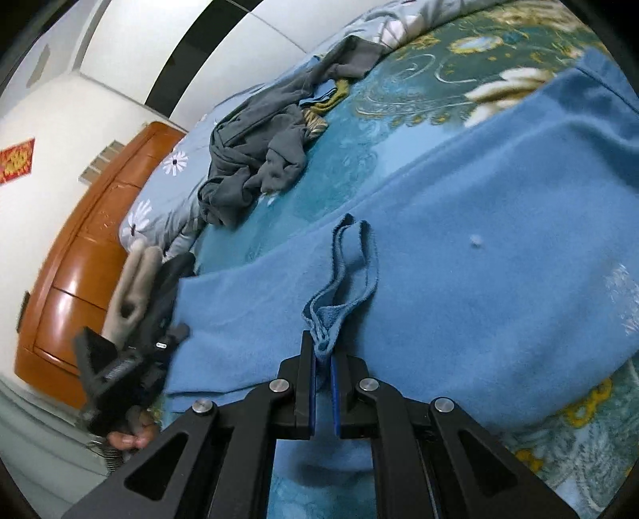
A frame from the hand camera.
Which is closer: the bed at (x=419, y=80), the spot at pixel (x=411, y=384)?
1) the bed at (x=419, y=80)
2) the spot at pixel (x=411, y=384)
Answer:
2) the spot at pixel (x=411, y=384)
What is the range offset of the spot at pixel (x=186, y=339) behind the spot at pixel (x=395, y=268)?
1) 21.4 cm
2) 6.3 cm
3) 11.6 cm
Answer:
3) 11.6 cm
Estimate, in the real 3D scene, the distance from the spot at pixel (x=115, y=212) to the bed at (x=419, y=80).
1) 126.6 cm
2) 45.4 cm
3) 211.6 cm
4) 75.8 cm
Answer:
1) 126.6 cm
